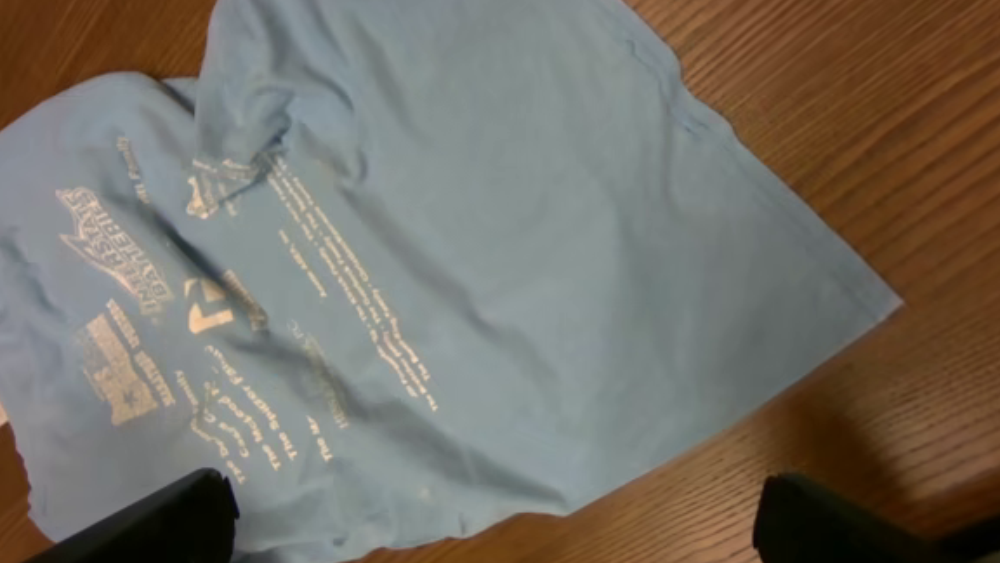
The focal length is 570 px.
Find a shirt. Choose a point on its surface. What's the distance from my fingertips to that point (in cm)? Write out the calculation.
Where the fingertips would meet: pixel (493, 501), depth ≈ 9.5 cm
Shirt: pixel (464, 245), depth ≈ 35.2 cm
Forward = object depth - fingertip depth = 35.2 - 9.5 = 25.7 cm
Right of the fingertips ≈ -1.9 cm
Down from the fingertips ≈ -6.5 cm
Straight-line distance = √(forward² + right² + down²) = √(25.7² + (-1.9)² + (-6.5)²) = 26.6 cm
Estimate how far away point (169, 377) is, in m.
0.450
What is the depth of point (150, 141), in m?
0.411
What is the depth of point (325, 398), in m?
0.406
